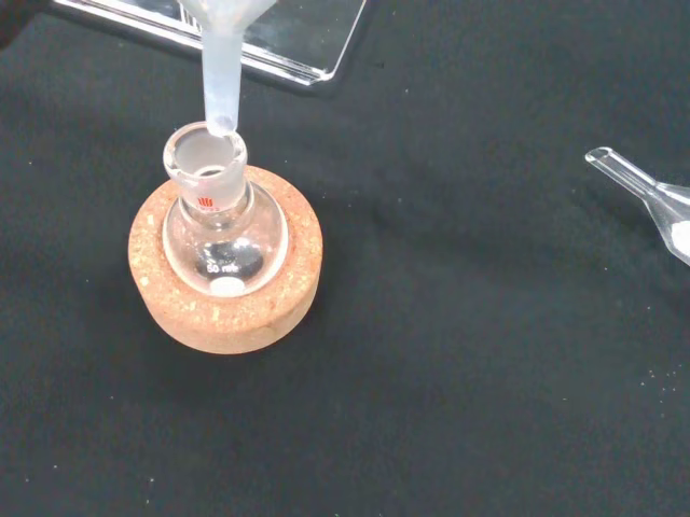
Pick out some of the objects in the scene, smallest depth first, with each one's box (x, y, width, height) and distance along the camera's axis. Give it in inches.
- clear glass flask: [162, 122, 127, 175]; 9.7 in
- clear glass funnel: [585, 148, 105, 117]; 12.9 in
- clear plastic tray: [53, 0, 318, 87]; 14.2 in

